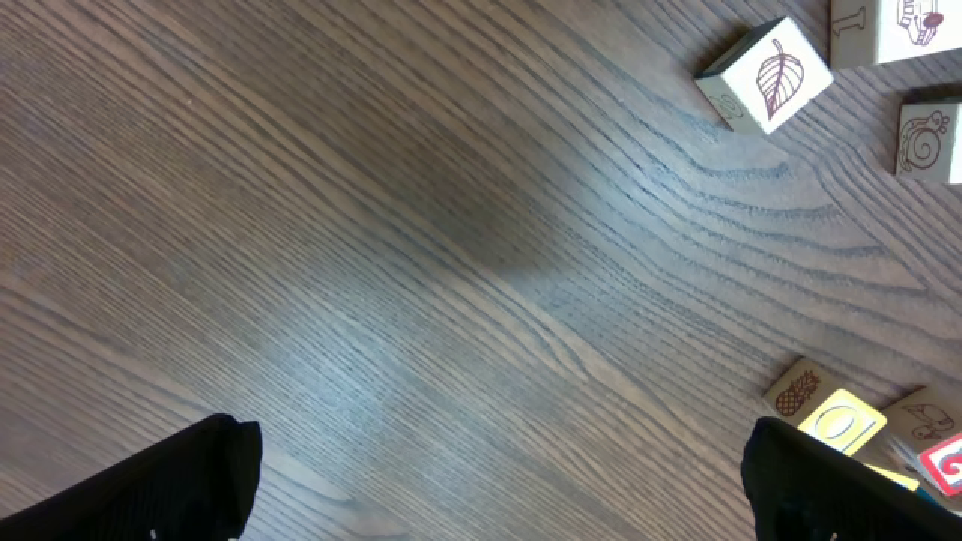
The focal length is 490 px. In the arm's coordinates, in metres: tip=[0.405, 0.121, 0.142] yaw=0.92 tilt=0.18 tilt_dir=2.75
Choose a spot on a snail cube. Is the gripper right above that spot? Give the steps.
Snail cube: at (926, 163)
Spot straight below the gripper: (495, 258)
Error right in the image ≈ 0.174 m
Error up in the image ≈ 0.048 m
Image right, in the arm's axes = (cos(yaw), sin(yaw)) = (cos(0.92), sin(0.92)) = (0.606, 0.796)
Image up, in the arm's axes = (-sin(yaw), cos(yaw)) = (-0.796, 0.606)
Move = error right * image right + error up * image up = 0.174 * (0.606, 0.796) + 0.048 * (-0.796, 0.606) = (0.067, 0.168) m
New position = tip + move = (0.405, 0.121) + (0.067, 0.168) = (0.472, 0.289) m
Length of the move = sqrt(0.067^2 + 0.168^2) = 0.181 m
Lined up (within 0.02 m)? 0.181 >= 0.02, so no
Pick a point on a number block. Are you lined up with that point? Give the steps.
Number block: at (816, 406)
Spot straight below the gripper: (495, 258)
Error right in the image ≈ 0.146 m
Error up in the image ≈ -0.058 m
Image right, in the arm's axes = (cos(yaw), sin(yaw)) = (cos(0.92), sin(0.92)) = (0.606, 0.796)
Image up, in the arm's axes = (-sin(yaw), cos(yaw)) = (-0.796, 0.606)
Move = error right * image right + error up * image up = 0.146 * (0.606, 0.796) + (-0.058) * (-0.796, 0.606) = (0.135, 0.081) m
New position = tip + move = (0.405, 0.121) + (0.135, 0.081) = (0.540, 0.202) m
Length of the move = sqrt(0.135^2 + 0.081^2) = 0.157 m
Lined up (within 0.02 m)? 0.157 >= 0.02, so no
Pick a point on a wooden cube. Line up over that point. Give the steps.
Wooden cube: at (759, 83)
Spot straight below the gripper: (495, 258)
Error right in the image ≈ 0.097 m
Error up in the image ≈ 0.078 m
Image right, in the arm's axes = (cos(yaw), sin(yaw)) = (cos(0.92), sin(0.92)) = (0.606, 0.796)
Image up, in the arm's axes = (-sin(yaw), cos(yaw)) = (-0.796, 0.606)
Move = error right * image right + error up * image up = 0.097 * (0.606, 0.796) + 0.078 * (-0.796, 0.606) = (-0.003, 0.124) m
New position = tip + move = (0.405, 0.121) + (-0.003, 0.124) = (0.402, 0.245) m
Length of the move = sqrt((-0.003)^2 + 0.124^2) = 0.124 m
Lined up to begin with (within 0.02 m)? 0.124 >= 0.02, so no
